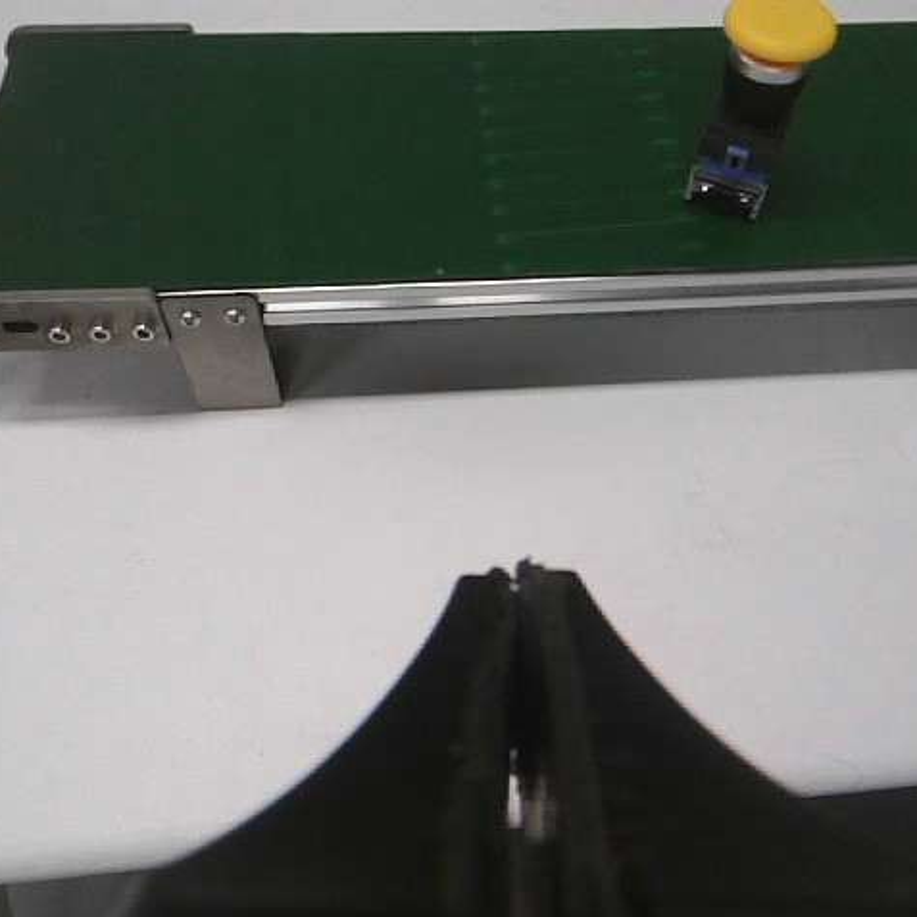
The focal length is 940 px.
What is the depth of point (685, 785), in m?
0.072
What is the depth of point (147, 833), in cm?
30.0
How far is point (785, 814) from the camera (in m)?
0.068
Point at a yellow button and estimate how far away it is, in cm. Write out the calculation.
Pixel: (802, 29)
Endpoints: (727, 32), (835, 32)
Apparent span = 835 - 727 = 108 px
True span ≈ 3.6 cm
Distance = focal length * true span / apparent span = 940 * 3.6 / 108 = 31.3 cm
